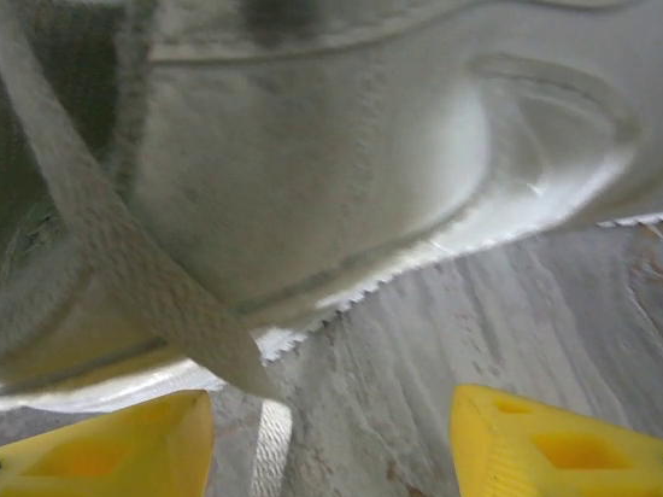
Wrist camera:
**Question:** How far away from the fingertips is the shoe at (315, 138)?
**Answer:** 2.4 in.

